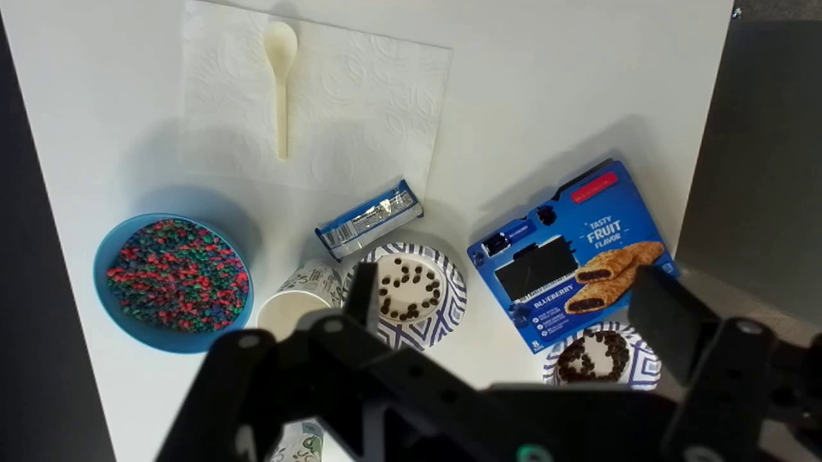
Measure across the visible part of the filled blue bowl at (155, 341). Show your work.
Real span ~ 16.2 cm
Opposite edges: (112, 320), (230, 244)
Apparent span = sqrt((230 - 112)**2 + (320 - 244)**2) = 140 px
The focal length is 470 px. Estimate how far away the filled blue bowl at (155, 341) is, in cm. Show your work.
Depth = focal length * real span / apparent span = 470 * 16.2 / 140 = 54.4 cm
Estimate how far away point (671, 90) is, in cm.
51.6
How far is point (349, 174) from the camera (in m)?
0.55
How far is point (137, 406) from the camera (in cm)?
66.9
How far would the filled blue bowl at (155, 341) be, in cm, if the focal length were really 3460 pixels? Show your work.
Depth = focal length * real span / apparent span = 3460 * 16.2 / 140 = 400.4 cm
